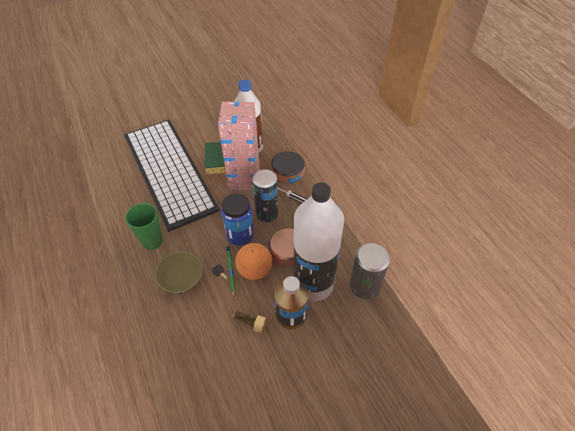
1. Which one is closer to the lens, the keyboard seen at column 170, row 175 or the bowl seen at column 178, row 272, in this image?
bowl
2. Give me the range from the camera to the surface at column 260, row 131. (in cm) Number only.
118.6
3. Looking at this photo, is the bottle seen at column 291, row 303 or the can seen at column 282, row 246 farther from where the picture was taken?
can
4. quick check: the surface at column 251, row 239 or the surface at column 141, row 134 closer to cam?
surface at column 251, row 239
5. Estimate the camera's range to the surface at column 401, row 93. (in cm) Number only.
222.0
